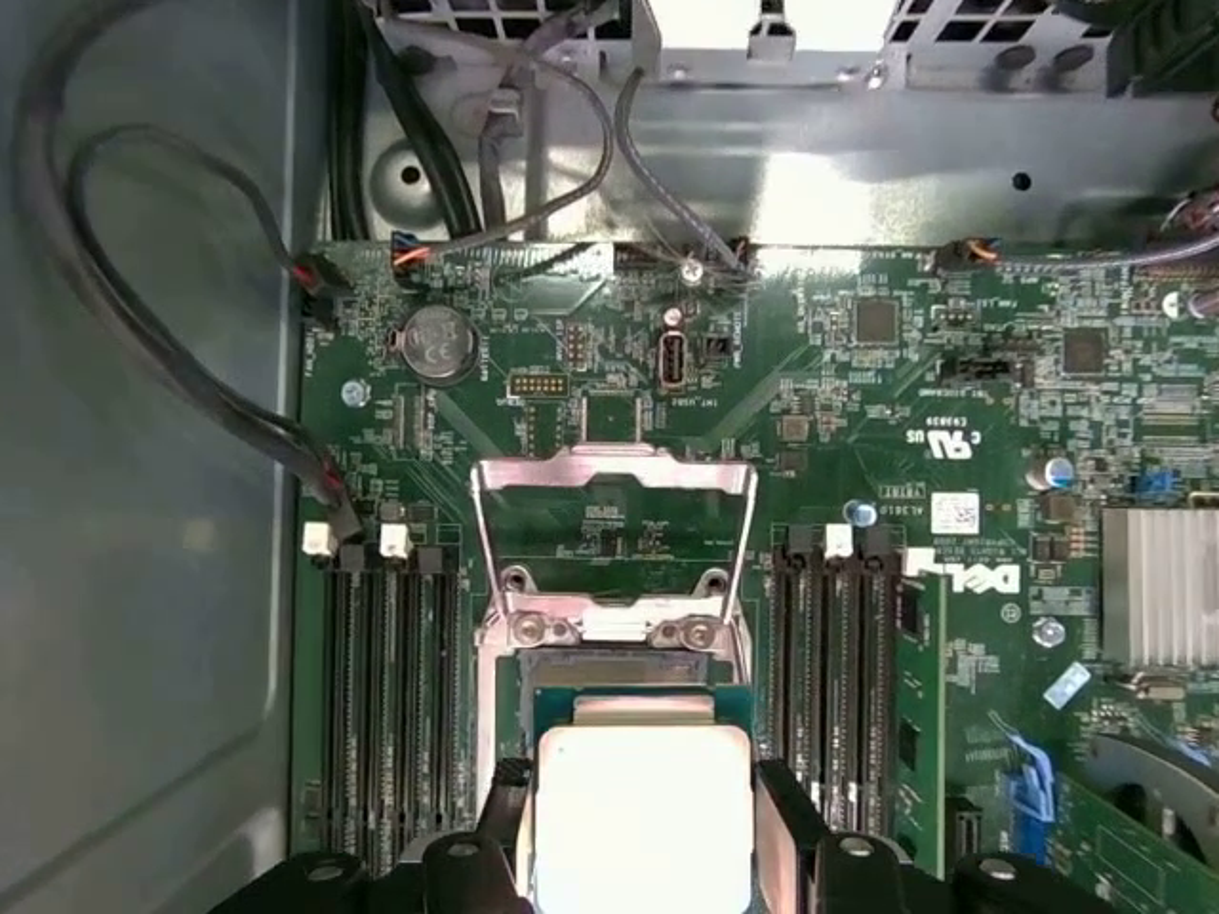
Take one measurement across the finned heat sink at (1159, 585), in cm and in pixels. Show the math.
Actual size ≈ 4.2 cm
Endpoints: (1159, 509), (1159, 667)
Apparent size = 667 - 509 = 158 px
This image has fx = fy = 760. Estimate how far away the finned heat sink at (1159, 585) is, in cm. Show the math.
Depth = focal length * actual size / apparent size = 760 * 4.2 / 158 = 20.2 cm
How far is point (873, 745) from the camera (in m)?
0.205
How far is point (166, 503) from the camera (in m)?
0.157
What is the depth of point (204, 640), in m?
0.173
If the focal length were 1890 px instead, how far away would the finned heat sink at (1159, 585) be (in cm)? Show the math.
Depth = focal length * actual size / apparent size = 1890 * 4.2 / 158 = 50.2 cm
